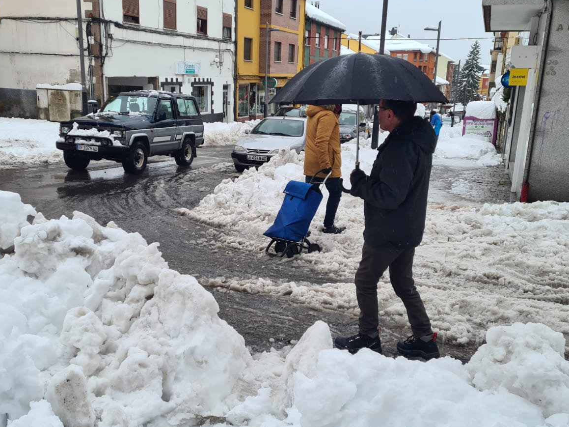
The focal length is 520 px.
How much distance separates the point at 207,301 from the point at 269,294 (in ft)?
5.69

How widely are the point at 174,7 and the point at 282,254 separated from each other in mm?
24306

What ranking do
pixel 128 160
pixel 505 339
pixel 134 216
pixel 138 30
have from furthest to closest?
pixel 138 30 → pixel 128 160 → pixel 134 216 → pixel 505 339

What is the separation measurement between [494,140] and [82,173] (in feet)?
55.0

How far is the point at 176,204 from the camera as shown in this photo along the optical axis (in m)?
9.36

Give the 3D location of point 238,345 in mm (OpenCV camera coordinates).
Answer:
(-314, 897, 3497)

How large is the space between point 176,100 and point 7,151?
16.5ft

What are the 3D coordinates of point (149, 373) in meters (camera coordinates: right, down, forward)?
(-0.81, 0.95, 3.06)

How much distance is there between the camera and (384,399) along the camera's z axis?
251 centimetres

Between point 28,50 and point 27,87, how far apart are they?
1.58 meters

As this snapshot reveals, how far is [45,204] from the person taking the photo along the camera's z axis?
8803mm

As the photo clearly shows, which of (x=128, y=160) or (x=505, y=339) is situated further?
(x=128, y=160)

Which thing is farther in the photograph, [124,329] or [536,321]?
[536,321]

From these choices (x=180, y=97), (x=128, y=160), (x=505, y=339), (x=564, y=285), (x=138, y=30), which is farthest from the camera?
(x=138, y=30)

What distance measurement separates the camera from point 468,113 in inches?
869

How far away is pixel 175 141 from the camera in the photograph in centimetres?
1397

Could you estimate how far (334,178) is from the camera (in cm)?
605

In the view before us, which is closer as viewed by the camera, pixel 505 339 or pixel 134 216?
pixel 505 339

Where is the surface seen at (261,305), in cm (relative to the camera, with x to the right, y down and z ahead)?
(-22, 87, 486)

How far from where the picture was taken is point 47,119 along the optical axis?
21924 millimetres

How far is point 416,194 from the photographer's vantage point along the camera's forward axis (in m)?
3.60

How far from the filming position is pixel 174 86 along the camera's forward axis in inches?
1112

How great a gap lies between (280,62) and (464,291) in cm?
3537
